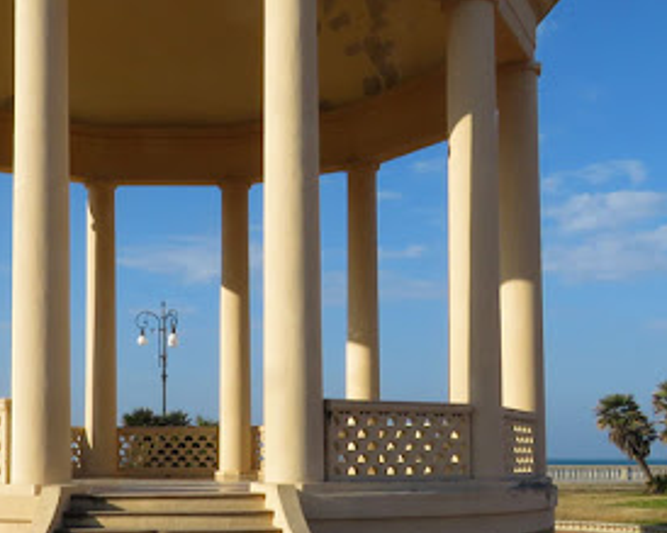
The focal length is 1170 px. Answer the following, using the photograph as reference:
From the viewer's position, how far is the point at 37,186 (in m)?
14.0

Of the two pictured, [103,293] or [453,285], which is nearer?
[453,285]

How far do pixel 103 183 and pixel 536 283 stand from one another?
10.9 meters

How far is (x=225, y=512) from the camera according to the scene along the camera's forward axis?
551 inches

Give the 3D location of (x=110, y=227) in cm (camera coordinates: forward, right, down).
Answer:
(2607, -501, -88)

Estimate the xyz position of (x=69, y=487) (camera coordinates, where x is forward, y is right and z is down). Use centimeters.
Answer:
(1395, -318, 268)

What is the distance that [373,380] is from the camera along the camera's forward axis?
25405mm

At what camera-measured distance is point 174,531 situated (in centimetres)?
1356

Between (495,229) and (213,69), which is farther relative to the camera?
(213,69)

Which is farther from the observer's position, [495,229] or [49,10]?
[495,229]

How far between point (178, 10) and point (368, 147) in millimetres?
6943

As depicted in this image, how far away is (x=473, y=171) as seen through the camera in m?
16.8

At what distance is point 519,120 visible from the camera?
66.9 ft

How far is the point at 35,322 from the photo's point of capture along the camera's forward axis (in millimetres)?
14008

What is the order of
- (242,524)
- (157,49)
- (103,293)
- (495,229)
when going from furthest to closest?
(103,293) → (157,49) → (495,229) → (242,524)

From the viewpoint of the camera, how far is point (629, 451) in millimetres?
62702

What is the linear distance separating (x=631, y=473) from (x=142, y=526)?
55.0 m

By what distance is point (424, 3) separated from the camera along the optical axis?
63.5 feet

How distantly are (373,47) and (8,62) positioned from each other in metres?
6.79

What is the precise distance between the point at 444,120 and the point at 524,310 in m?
5.86

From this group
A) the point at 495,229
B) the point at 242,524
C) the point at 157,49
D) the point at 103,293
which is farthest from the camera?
the point at 103,293

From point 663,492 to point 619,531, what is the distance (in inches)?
776

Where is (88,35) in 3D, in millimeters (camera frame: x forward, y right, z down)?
(20584, -4367, -4156)
